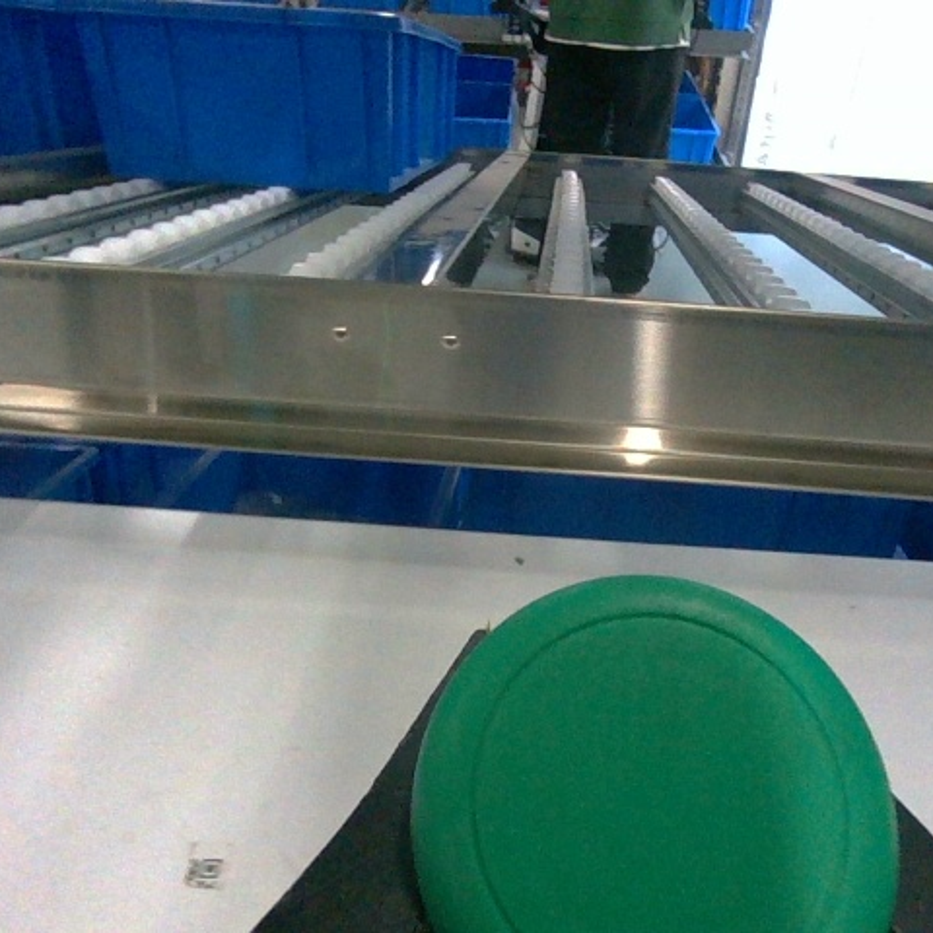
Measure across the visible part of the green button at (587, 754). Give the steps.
True size: about 4.0 cm
Edges: (418, 754), (879, 754)
Size in the image = 879 - 418 = 461 px
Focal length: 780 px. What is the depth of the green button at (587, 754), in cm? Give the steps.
Distance = focal length * true size / size in the image = 780 * 4.0 / 461 = 6.8 cm
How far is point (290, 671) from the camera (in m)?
0.400
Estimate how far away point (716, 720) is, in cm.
6.6
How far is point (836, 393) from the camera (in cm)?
39.3
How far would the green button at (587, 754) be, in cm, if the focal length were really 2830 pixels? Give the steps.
Distance = focal length * true size / size in the image = 2830 * 4.0 / 461 = 24.6 cm
